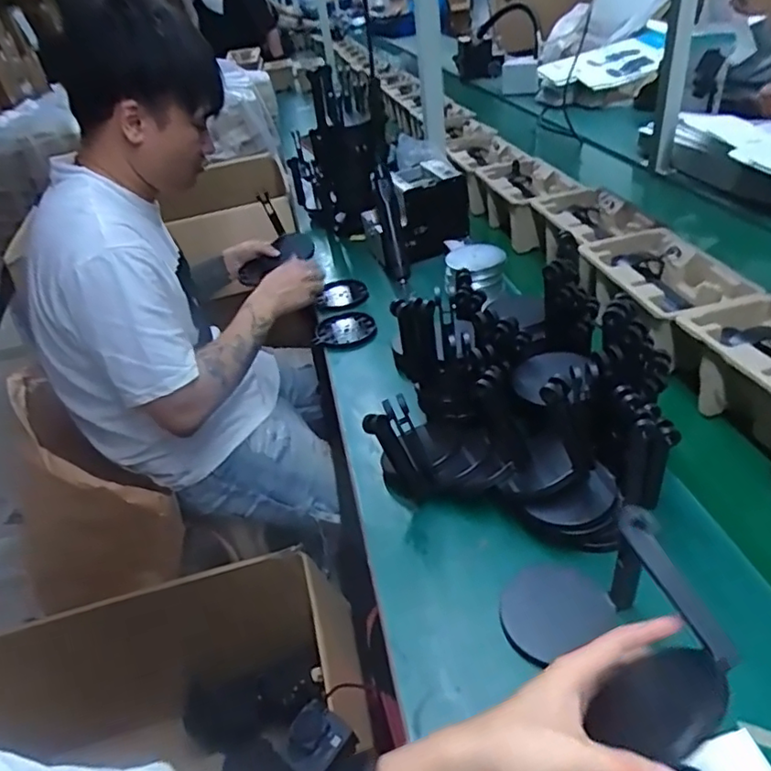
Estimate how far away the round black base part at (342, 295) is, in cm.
105.8
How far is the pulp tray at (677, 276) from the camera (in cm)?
83.4
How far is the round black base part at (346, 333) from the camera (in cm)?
97.0
